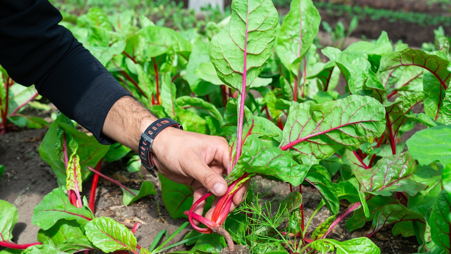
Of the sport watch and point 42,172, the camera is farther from point 42,172.
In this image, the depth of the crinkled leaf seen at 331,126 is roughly 56 centimeters.
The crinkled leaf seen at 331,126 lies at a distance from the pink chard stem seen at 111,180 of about 39 centimeters.
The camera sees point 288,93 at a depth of 76 centimeters.
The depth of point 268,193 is 71 centimeters.
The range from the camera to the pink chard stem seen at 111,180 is 76 centimeters.
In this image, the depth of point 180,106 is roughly 74 centimeters.
